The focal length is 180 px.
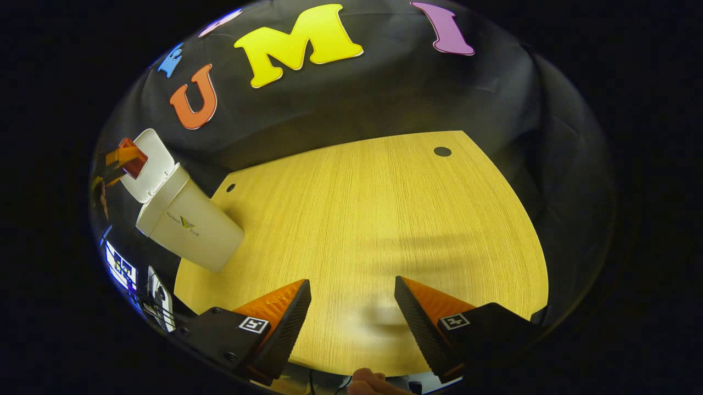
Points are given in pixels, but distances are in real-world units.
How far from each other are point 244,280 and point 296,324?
32.2 cm

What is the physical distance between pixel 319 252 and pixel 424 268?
0.20 m

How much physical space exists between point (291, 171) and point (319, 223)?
10.58 inches

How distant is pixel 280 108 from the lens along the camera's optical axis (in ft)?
1.44

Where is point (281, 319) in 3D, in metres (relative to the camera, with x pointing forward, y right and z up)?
(0.078, -0.043, -0.080)

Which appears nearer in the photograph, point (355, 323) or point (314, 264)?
point (355, 323)

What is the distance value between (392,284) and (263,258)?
0.28 metres

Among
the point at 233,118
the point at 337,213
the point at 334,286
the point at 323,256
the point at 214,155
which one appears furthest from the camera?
the point at 214,155

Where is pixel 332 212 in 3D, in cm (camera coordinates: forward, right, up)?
(38.5, -4.3, -2.5)

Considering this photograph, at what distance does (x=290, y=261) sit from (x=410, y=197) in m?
0.29

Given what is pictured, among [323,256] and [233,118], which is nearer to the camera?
[323,256]

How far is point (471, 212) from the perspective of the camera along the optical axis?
29.5 centimetres

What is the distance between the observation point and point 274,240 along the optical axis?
14.52 inches

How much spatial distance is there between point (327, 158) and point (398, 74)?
36.7 cm

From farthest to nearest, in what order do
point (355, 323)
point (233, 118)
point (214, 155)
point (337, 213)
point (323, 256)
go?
1. point (214, 155)
2. point (233, 118)
3. point (337, 213)
4. point (323, 256)
5. point (355, 323)

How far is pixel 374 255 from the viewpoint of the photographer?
0.964ft

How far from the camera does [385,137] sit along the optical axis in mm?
544

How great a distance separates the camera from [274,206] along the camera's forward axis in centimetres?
44.8

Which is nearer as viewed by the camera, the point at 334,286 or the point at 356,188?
the point at 334,286

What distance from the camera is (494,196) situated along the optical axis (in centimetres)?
30.0

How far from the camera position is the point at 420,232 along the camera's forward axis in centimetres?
30.1

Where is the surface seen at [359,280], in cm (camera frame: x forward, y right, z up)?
(26.9, 1.2, -14.9)

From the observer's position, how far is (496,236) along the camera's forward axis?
24.4 centimetres
